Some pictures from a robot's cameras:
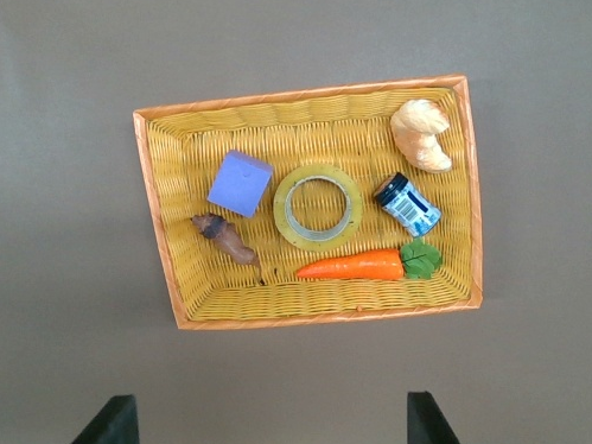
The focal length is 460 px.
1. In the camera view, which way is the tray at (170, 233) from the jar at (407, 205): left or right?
Left
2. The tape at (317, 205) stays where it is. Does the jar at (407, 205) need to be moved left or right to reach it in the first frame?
Left
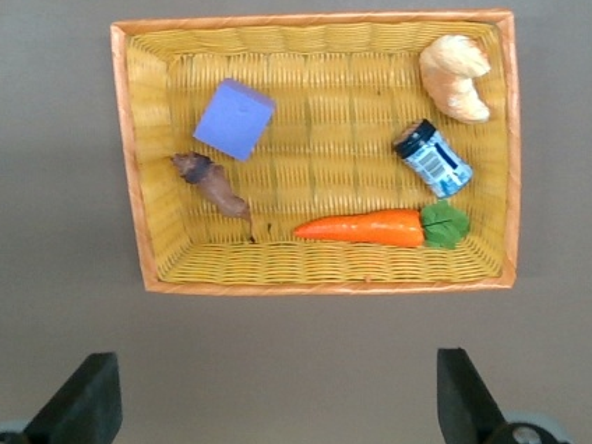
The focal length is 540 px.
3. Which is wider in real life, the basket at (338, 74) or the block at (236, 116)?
The basket
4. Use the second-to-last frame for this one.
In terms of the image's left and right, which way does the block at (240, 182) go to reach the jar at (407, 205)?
Right
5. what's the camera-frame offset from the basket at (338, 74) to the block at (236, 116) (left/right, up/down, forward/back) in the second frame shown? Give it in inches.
Left 4.1 inches, then down 2.0 inches, then back 2.1 inches
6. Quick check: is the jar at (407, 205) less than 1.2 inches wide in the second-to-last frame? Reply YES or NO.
NO
